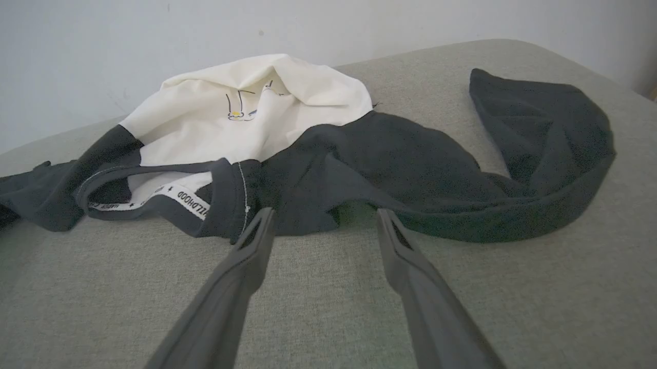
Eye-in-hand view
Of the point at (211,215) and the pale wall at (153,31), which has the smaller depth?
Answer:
the point at (211,215)
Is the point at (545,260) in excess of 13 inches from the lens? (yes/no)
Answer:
no
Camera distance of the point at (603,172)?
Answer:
roughly 5.8 inches
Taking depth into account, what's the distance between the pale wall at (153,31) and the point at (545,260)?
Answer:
roughly 26.0 inches
